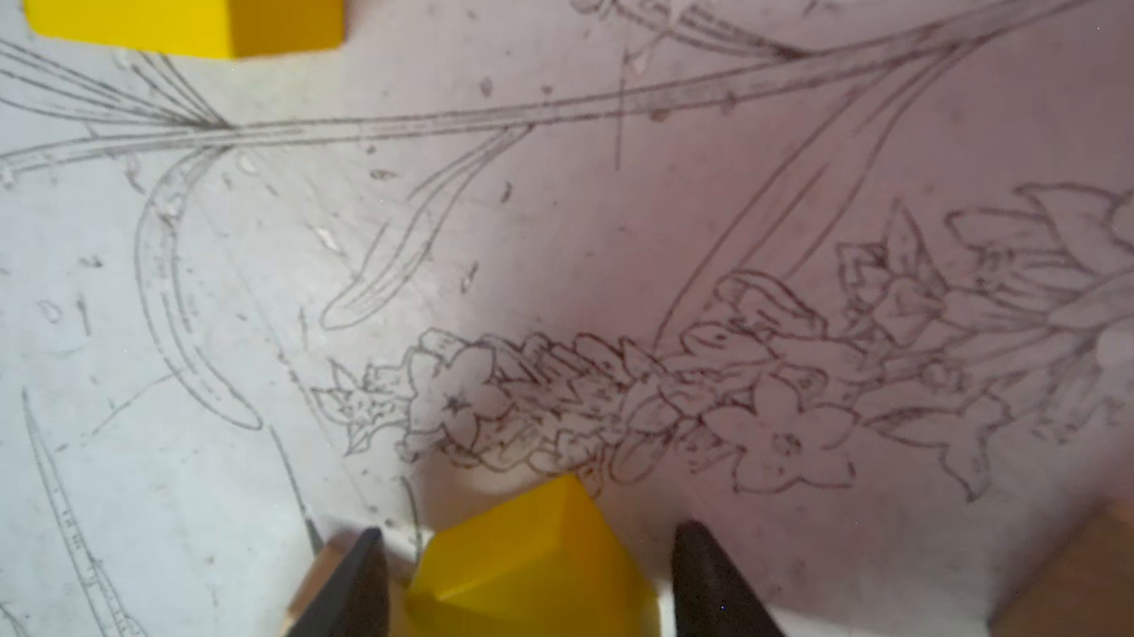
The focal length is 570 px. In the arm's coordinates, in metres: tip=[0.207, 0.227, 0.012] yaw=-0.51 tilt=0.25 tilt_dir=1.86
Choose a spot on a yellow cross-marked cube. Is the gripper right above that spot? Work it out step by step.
Yellow cross-marked cube: pixel (529, 594)
Going straight down, the gripper lands at: (531, 562)
Offset right in the picture ~ 0.001 m
Offset up in the picture ~ 0.002 m
Picture right, in the arm's axes = (cos(yaw), sin(yaw)) = (cos(-0.51), sin(-0.51)) = (0.873, -0.488)
Picture up, in the arm's axes = (-sin(yaw), cos(yaw)) = (0.488, 0.873)
Move = offset right * picture right + offset up * picture up = 0.001 * (0.873, -0.488) + 0.002 * (0.488, 0.873) = (0.002, 0.001) m
New position = tip + move = (0.207, 0.227) + (0.002, 0.001) = (0.209, 0.228) m
Distance to move = sqrt(0.002**2 + 0.001**2) = 0.002 m
Lined up (within 0.02 m)? 0.002 < 0.02, so yes
